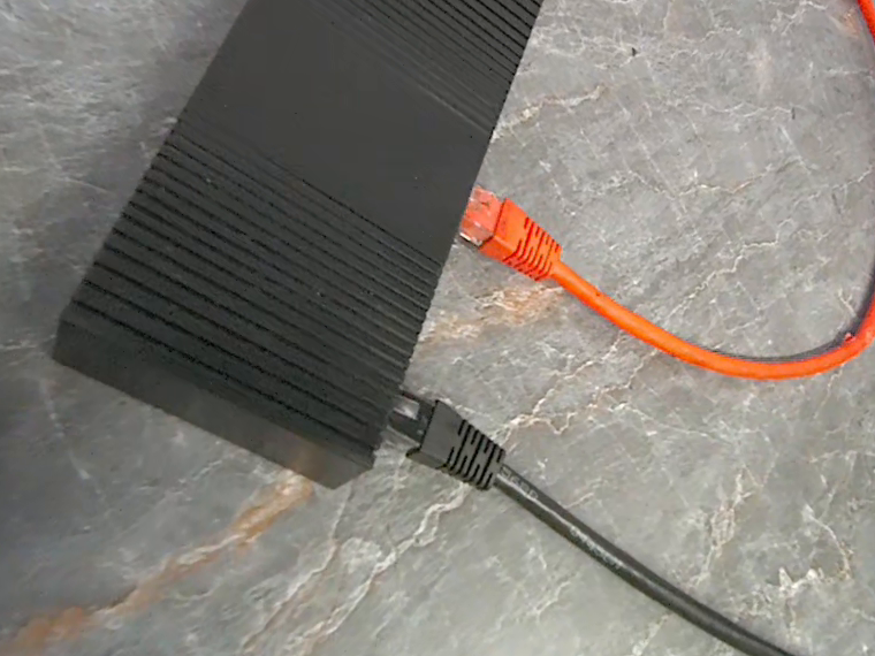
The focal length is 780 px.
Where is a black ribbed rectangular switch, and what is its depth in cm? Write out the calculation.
Location: (252, 296)
Edges: (190, 98), (458, 222)
Span in the image = √((458 - 190)² + (222 - 98)²) = 295 px
Physical span ≈ 6.5 cm
Depth = focal length × physical span / span in the image = 780 × 6.5 / 295 = 17.2 cm
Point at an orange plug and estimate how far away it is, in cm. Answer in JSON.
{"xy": [499, 224], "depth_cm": 21.2}
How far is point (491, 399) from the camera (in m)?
0.216
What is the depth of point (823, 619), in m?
0.259
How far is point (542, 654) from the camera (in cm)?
20.4
